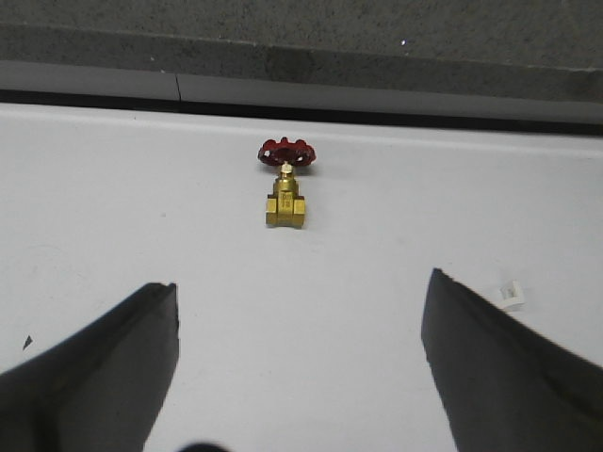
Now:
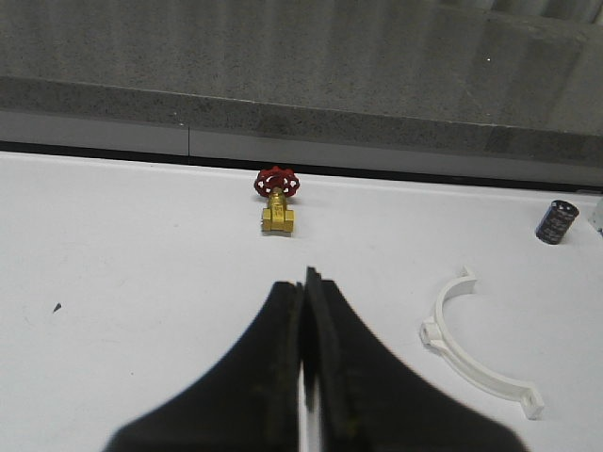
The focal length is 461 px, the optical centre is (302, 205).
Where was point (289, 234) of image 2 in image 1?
[299, 227]
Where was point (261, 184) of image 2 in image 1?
[267, 153]
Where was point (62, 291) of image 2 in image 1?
[32, 318]
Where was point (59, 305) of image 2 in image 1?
[30, 339]
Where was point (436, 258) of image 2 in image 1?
[482, 258]
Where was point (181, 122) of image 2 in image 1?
[162, 69]
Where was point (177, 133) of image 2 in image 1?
[161, 77]
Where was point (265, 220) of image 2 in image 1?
[269, 214]
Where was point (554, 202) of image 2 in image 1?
out of view
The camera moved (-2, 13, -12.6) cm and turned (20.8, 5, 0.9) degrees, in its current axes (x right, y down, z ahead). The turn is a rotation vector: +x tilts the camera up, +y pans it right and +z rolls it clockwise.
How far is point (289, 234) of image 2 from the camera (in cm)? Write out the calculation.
In image 1: (299, 227)
Lens distortion: small
Without the rotation = (299, 227) rotated by (-20.8, -5, -0.9) degrees = (258, 407)
Disparity in y = 407 − 234 = 173 px
Pixels from centre = 407 − 205 = 202 px
Depth = (focal length × move down − pixels from centre × move ahead) / disparity = (461 × 13 − 202 × (-12.6)) / 173 = (5993 − (-2545.2)) / 173 = 8538.2 / 173 = 49.4 cm
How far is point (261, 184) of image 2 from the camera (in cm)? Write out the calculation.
In image 1: (267, 153)
Lens distortion: small
Without the rotation = (267, 153) rotated by (-20.8, -5, -0.9) degrees = (225, 324)
Disparity in y = 324 − 184 = 140 px
Pixels from centre = 324 − 205 = 119 px
Depth = (focal length × move down − pixels from centre × move ahead) / disparity = (461 × 13 − 119 × (-12.6)) / 140 = (5993 − (-1499.4)) / 140 = 7492.4 / 140 = 53.5 cm
